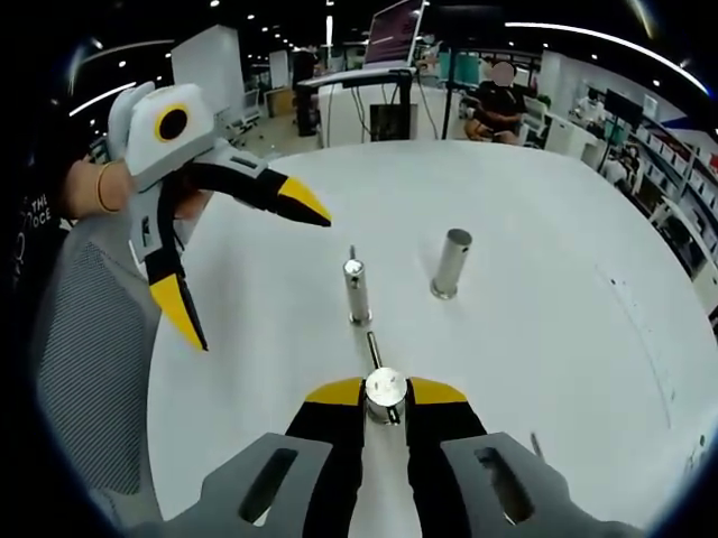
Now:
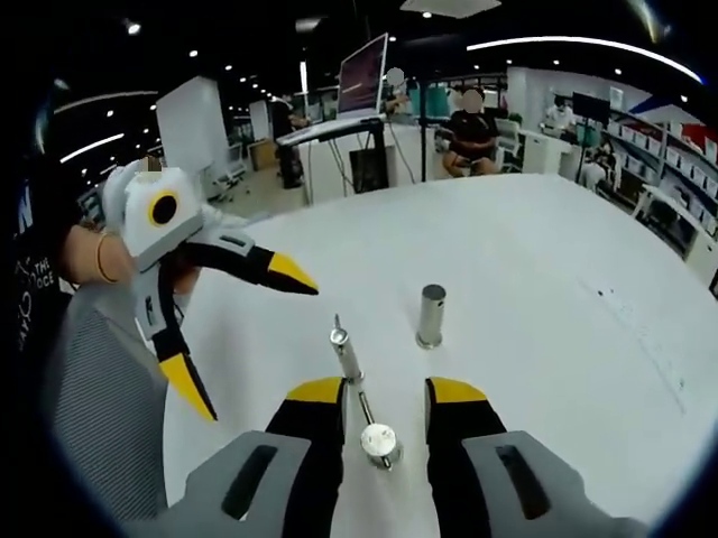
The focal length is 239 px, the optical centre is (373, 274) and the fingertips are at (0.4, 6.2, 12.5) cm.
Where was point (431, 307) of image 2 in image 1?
[454, 252]
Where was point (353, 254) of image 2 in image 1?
[371, 196]
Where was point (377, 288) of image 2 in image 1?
[393, 230]
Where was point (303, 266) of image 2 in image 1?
[317, 193]
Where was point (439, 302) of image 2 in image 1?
[463, 247]
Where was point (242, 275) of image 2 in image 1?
[250, 199]
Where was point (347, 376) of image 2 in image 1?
[355, 315]
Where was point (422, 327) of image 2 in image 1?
[439, 274]
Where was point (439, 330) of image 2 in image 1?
[456, 280]
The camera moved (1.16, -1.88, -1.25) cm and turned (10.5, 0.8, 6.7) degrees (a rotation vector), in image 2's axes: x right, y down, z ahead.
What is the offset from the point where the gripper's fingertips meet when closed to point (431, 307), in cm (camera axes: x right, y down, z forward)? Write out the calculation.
In image 1: (454, 252)
Lens distortion: too large to triangulate
Depth ≈ 18.4 cm
Right of the camera ≈ 4.6 cm
Down from the camera ≈ 2.7 cm
Offset = (right, down, depth) - fingertips = (4.6, 2.7, 18.4) - (0.4, 6.2, 12.5) = (4.2, -3.5, 5.9) cm
Would the fingertips close on that exact spot? no
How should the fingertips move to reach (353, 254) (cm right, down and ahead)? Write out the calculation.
In image 1: (371, 196)
Lens distortion: too large to triangulate
Depth ≈ 35.2 cm
Right of the camera = (x - centre x) * depth / focal length = (353 - 373) * 35.2 / 239 = -2.9 cm
Down from the camera = (y - centre y) * depth / focal length = (254 - 274) * 35.2 / 239 = -2.9 cm
Offset = (right, down, depth) - fingertips = (-2.9, -2.9, 35.2) - (0.4, 6.2, 12.5) = (-3.3, -9.1, 22.7) cm
Would the fingertips close on that exact spot? no
